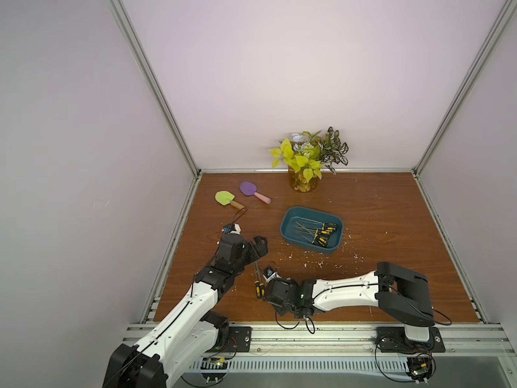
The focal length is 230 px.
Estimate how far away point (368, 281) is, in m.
0.495
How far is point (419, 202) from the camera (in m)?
1.127
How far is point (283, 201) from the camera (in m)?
1.117
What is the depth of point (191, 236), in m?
1.013
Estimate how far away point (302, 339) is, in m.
0.767
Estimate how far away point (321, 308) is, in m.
0.574
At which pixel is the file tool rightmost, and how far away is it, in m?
(324, 224), 1.009 m
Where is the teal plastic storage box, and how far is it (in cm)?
(311, 229), 99.5 cm
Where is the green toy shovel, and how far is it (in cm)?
(225, 198), 112.6 cm
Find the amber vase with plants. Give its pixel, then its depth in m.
(307, 153), 1.038 m
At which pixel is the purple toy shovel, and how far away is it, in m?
(250, 189), 1.168 m
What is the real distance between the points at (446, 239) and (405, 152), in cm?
44.5
